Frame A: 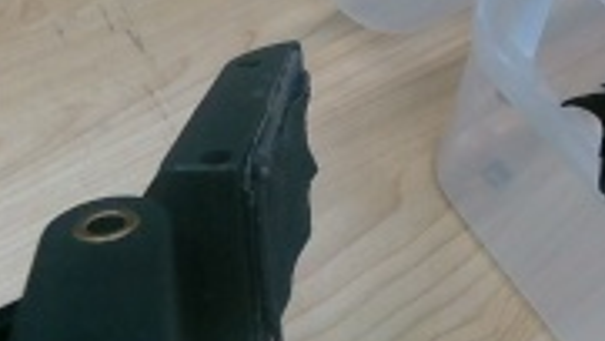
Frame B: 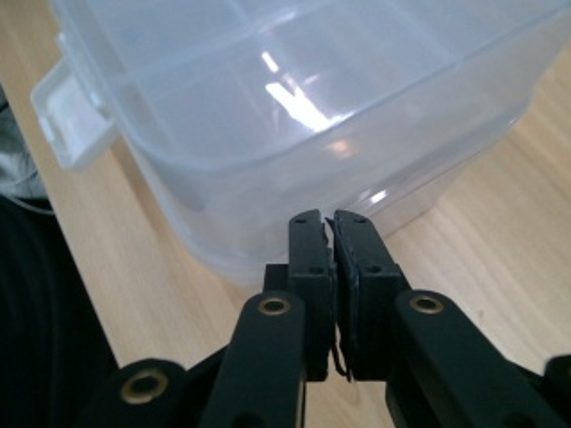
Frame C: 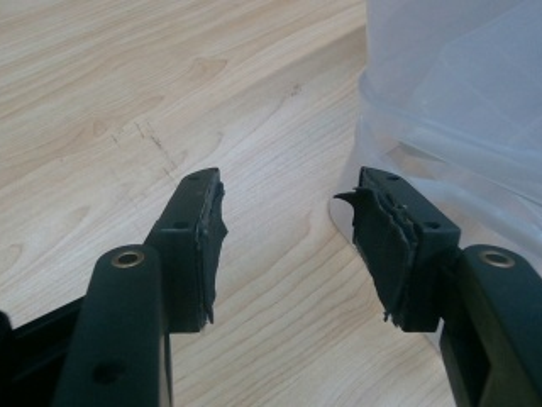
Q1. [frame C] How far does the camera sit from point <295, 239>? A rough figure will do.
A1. about 0.26 m

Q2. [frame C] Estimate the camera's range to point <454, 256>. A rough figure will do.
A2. about 0.08 m

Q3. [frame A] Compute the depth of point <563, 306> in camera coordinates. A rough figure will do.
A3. about 0.26 m

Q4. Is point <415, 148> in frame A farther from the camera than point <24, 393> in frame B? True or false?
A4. true

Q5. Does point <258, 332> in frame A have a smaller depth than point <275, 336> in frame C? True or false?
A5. true

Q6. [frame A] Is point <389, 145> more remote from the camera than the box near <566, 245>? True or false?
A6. true

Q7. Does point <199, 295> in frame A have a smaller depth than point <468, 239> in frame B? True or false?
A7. true

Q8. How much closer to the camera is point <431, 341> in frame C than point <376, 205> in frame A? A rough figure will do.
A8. 0.05 m

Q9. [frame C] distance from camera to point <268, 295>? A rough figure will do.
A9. about 0.25 m

